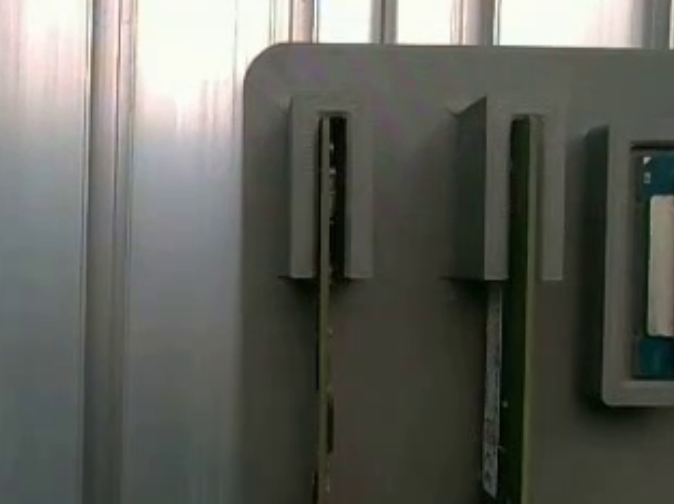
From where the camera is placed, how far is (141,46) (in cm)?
18.3

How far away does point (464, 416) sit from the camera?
0.184m

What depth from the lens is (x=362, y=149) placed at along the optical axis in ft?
0.531

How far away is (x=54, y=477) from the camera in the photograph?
179mm

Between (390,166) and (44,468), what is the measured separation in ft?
0.328

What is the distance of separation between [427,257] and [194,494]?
2.84 inches

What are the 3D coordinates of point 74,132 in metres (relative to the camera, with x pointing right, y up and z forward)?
(-0.057, 0.026, 0.182)

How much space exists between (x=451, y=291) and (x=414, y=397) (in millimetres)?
24

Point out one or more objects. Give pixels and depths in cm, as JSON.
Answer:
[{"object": "ram", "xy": [324, 309], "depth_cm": 16.5}, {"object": "grey holder", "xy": [412, 416], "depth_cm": 18.3}]

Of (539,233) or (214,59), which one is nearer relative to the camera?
(539,233)

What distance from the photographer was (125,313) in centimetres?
18.1

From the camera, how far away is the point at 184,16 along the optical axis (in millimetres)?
185

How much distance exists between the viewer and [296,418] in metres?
0.182

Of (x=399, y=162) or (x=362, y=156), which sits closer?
(x=362, y=156)

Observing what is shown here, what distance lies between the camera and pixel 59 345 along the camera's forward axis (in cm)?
18.0

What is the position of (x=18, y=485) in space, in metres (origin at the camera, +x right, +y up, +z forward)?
(-0.070, -0.051, 0.178)

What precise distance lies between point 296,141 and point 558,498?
9.6 cm
